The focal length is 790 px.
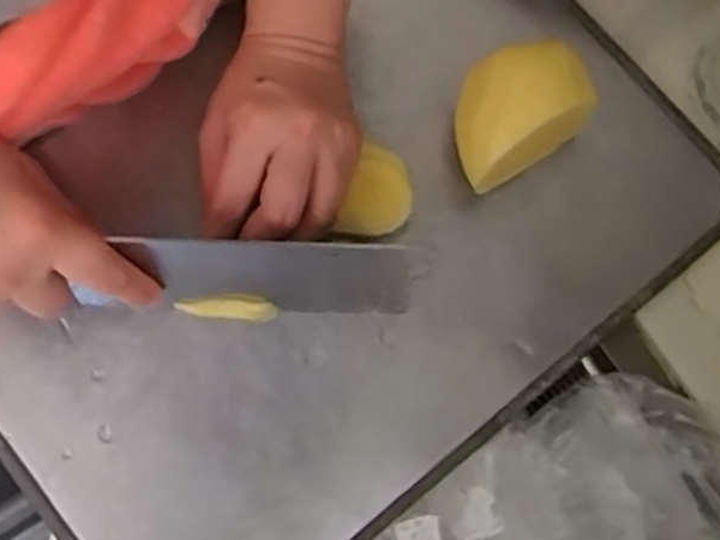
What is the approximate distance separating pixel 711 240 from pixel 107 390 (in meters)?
0.35

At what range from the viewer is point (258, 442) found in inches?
16.67

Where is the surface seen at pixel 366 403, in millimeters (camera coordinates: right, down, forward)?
(4, 73, 428)

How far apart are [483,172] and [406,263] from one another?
0.07 m

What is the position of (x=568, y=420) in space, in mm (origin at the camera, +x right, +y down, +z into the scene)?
(114, 83, 431)

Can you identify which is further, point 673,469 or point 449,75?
point 449,75

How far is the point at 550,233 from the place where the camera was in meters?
0.45

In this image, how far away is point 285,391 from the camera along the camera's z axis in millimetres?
431

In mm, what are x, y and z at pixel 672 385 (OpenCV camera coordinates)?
(182, 67, 456)

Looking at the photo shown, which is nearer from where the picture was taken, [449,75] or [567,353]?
[567,353]

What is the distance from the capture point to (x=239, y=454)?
0.42m

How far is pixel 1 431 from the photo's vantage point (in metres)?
0.42

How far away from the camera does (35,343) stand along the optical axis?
1.412 feet

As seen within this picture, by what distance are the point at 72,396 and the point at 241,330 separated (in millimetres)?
97

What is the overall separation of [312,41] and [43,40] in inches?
5.53

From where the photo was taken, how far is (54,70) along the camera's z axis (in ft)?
1.16

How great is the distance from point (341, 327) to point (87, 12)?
0.20m

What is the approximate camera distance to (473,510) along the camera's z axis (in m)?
0.44

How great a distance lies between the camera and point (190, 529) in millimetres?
410

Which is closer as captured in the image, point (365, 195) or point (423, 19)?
point (365, 195)

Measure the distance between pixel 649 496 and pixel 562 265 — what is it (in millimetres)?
134
